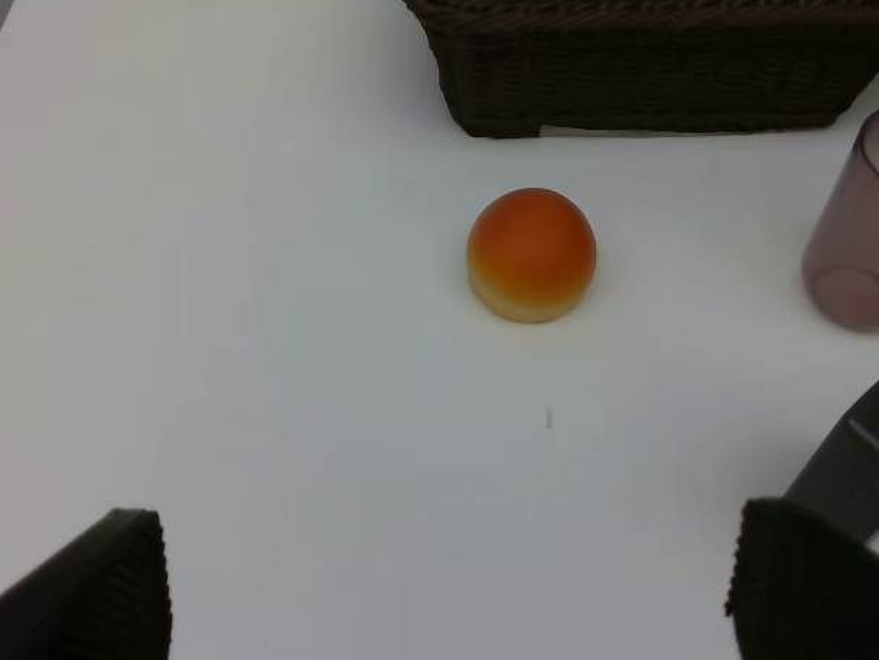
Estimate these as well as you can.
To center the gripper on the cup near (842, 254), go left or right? right
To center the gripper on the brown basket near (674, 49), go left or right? right
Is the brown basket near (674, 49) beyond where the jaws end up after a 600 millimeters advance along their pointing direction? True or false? false
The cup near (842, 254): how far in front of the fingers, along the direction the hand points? 11.5 inches
